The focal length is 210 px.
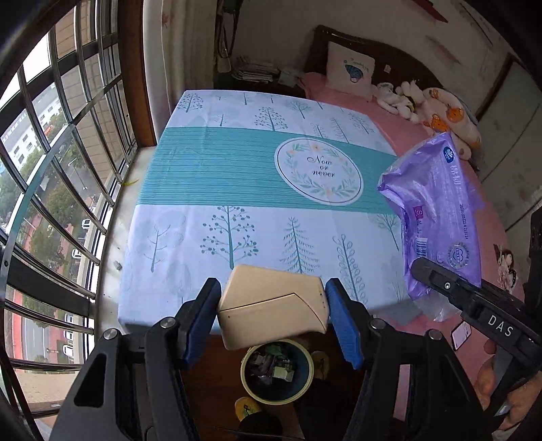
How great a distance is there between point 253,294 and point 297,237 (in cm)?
23.2

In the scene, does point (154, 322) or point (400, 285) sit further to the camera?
point (400, 285)

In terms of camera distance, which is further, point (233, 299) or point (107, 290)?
point (107, 290)

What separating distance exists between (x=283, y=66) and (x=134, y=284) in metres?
1.509

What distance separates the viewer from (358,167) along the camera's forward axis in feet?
1.488

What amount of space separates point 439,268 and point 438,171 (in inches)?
3.06

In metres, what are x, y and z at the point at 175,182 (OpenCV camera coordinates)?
(-0.168, -0.084, 0.338)

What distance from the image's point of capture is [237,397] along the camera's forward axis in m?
0.665

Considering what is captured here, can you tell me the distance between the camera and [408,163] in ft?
0.484

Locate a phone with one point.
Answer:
(460, 334)

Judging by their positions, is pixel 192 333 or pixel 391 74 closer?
pixel 192 333

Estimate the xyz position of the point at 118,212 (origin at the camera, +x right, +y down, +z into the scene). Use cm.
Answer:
(-57.9, -6.6, 64.2)

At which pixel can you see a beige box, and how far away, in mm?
(273, 310), 98 mm

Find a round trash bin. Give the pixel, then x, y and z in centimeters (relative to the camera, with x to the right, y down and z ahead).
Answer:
(277, 373), at (2.6, 53.6, 64.2)

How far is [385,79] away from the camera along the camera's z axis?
3.833 ft

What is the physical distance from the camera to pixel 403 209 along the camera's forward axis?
16.1cm

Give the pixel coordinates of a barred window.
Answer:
[51,170]

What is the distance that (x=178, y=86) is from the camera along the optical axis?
0.588 metres

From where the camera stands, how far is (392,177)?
17.0cm

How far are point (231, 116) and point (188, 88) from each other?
15.77 inches

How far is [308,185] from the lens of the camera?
38.9cm
